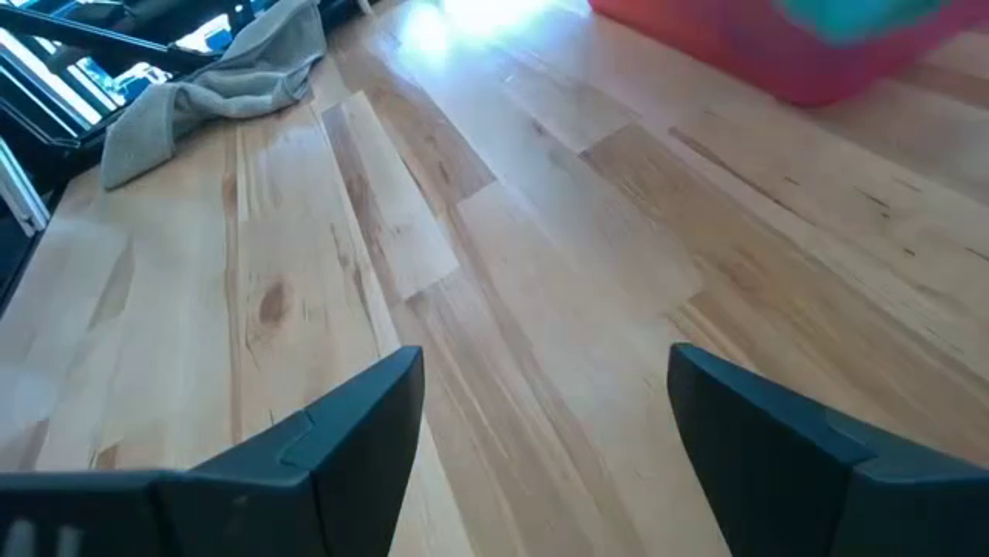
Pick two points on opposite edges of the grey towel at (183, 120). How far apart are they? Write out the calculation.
Real size ≈ 28.3 cm
Opposite edges: (100, 176), (322, 29)
Size in pixels = √((322 − 100)² + (176 − 29)²) = 266 px
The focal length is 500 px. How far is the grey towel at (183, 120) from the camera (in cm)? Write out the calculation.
Distance from the camera = focal length × real size ÷ size in pixels = 500 × 28.3 ÷ 266 = 53.2 cm
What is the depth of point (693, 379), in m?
0.093
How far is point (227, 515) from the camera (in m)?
0.043
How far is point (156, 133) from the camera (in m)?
0.509
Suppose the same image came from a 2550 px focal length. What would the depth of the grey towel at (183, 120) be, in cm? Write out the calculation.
Distance from the camera = focal length × real size ÷ size in pixels = 2550 × 28.3 ÷ 266 = 271.3 cm
